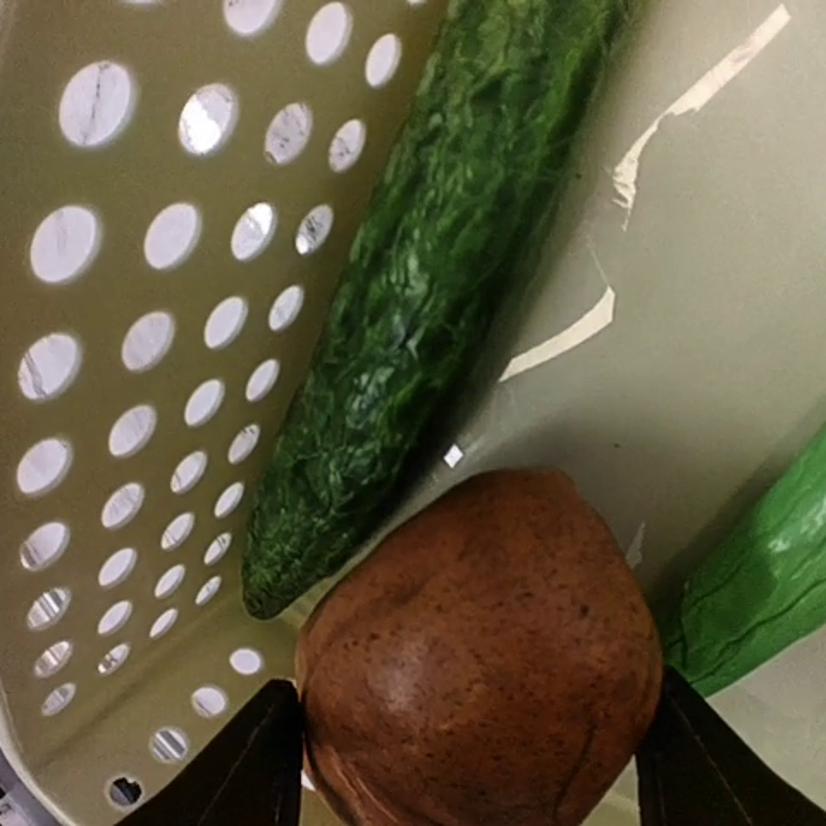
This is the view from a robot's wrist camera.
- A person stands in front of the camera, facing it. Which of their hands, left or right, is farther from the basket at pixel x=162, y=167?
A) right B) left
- B)
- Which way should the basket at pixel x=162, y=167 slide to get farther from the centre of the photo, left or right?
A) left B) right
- A)
